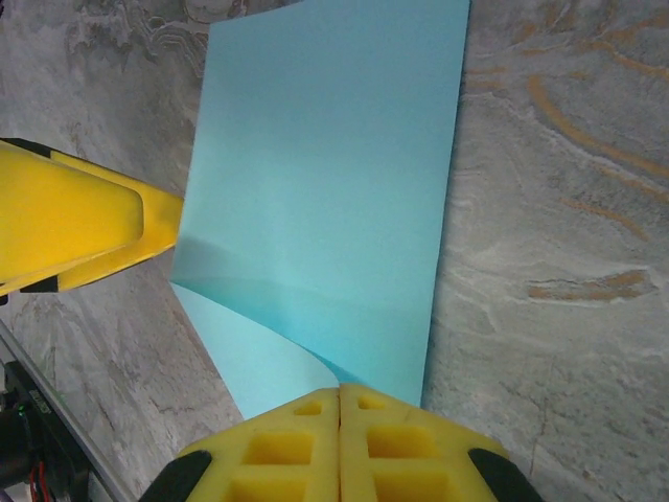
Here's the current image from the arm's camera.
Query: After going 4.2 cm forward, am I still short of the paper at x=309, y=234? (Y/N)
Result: Y
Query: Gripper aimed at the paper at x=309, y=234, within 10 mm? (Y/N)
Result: N
